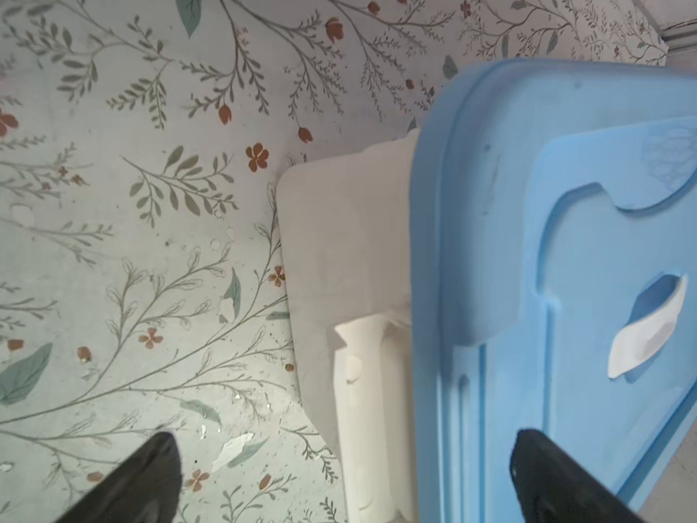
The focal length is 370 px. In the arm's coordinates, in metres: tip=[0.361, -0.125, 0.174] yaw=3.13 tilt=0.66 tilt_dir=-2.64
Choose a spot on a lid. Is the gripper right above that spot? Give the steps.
Lid: pixel (580, 166)
Spot straight below the gripper: (194, 289)
Gap right in the image ≈ 0.090 m
Gap up in the image ≈ 0.069 m
Image right, in the arm's axes = (cos(yaw), sin(yaw)) = (cos(3.13), sin(3.13)) = (-1.000, 0.012)
Image up, in the arm's axes = (-sin(yaw), cos(yaw)) = (-0.012, -1.000)
Move = gap right × image right + gap up × image up = 0.090 × (-1.000, 0.012) + 0.069 × (-0.012, -1.000) = (-0.091, -0.068) m
Target = tip + move = (0.361, -0.125) + (-0.091, -0.068) = (0.270, -0.193) m
Length of the move = √((-0.091)² + (-0.068)²) = 0.114 m
Lined up (within 0.02 m)? 0.114 ≥ 0.02, so no
